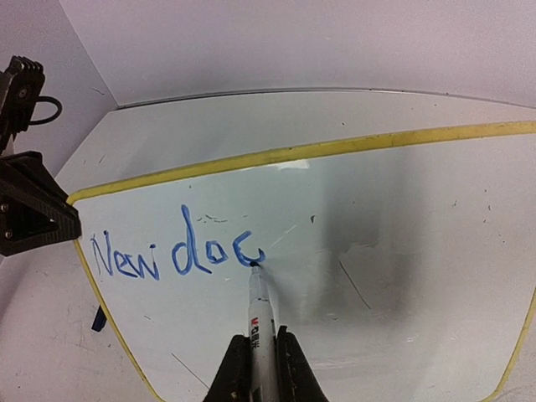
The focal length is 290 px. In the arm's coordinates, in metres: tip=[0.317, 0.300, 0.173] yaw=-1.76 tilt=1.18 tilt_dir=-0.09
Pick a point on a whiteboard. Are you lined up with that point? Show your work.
Whiteboard: pixel (395, 251)
Spot straight below the gripper: (313, 383)
Gap right in the image: about 0.057 m
Gap up in the image: about 0.042 m
Image right, in the arm's axes = (cos(yaw), sin(yaw)) = (cos(-1.76), sin(-1.76)) = (-0.188, -0.982)
Image up, in the arm's axes = (-sin(yaw), cos(yaw)) = (0.982, -0.188)
Move = gap right * image right + gap up * image up = 0.057 * (-0.188, -0.982) + 0.042 * (0.982, -0.188) = (0.031, -0.064) m
New position = tip + move = (0.317, 0.300) + (0.031, -0.064) = (0.348, 0.236) m
Distance to move = sqrt(0.031^2 + (-0.064)^2) = 0.071 m
Lined up (within 0.02 m)? 0.071 >= 0.02, so no
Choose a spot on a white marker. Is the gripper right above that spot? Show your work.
White marker: pixel (265, 391)
Spot straight below the gripper: (313, 383)
Gap right in the image: about 0.005 m (as if seen from straight overhead; perspective puts the point's pixel left of the landing spot)
Gap up in the image: about -0.017 m
Image right, in the arm's axes = (cos(yaw), sin(yaw)) = (cos(-1.76), sin(-1.76)) = (-0.188, -0.982)
Image up, in the arm's axes = (-sin(yaw), cos(yaw)) = (0.982, -0.188)
Move = gap right * image right + gap up * image up = 0.005 * (-0.188, -0.982) + (-0.017) * (0.982, -0.188) = (-0.018, -0.002) m
New position = tip + move = (0.317, 0.300) + (-0.018, -0.002) = (0.299, 0.298) m
Distance to move = sqrt((-0.018)^2 + (-0.002)^2) = 0.018 m
Lined up (within 0.02 m)? 0.018 < 0.02, so yes
